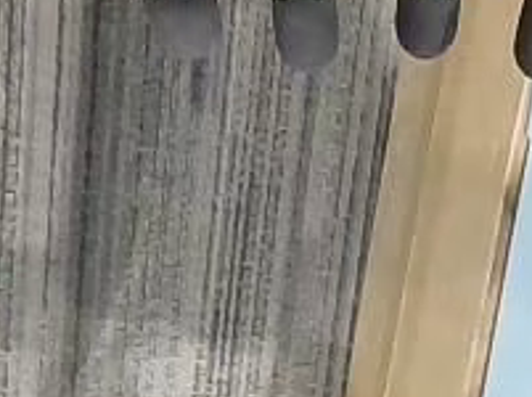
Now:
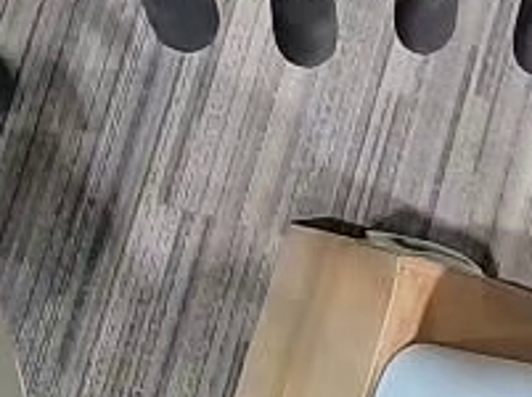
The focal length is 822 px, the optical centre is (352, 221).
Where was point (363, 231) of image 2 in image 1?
out of view
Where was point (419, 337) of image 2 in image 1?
out of view
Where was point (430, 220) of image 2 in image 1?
out of view
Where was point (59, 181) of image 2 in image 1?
out of view
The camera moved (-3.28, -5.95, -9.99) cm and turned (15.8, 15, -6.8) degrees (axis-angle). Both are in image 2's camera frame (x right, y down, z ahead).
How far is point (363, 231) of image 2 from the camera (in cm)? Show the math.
Same point in image 1: out of view, so can't triangulate
Depth: about 79.2 cm
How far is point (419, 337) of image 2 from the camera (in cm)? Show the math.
Same point in image 1: out of view, so can't triangulate
Depth: about 59.9 cm
